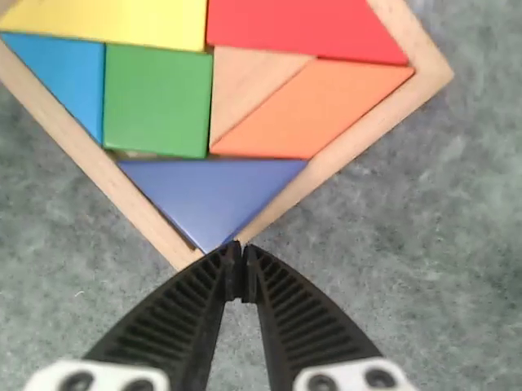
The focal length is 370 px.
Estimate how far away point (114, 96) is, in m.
0.128
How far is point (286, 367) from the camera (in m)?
0.079
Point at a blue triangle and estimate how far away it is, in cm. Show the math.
Location: (68, 65)
Edge pixels: (49, 90), (99, 43)
Apparent size = sqrt((99 - 49)**2 + (90 - 43)**2) = 69 px
Real size ~ 2.4 cm
Depth = focal length * real size / apparent size = 370 * 2.4 / 69 = 12.9 cm
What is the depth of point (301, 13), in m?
0.125
